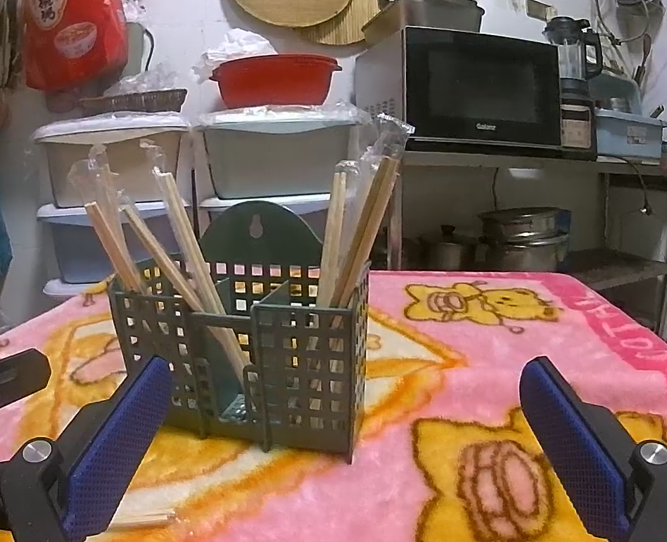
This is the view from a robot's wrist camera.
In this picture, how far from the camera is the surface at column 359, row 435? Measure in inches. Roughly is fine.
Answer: ~12 in
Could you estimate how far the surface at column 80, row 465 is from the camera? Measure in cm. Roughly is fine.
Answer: ~7 cm
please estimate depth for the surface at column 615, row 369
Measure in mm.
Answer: ~343 mm
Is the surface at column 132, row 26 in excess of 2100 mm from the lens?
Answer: no
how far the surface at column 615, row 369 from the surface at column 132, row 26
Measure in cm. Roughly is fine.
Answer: ~122 cm
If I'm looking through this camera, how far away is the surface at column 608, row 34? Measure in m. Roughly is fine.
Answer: ~1.38 m
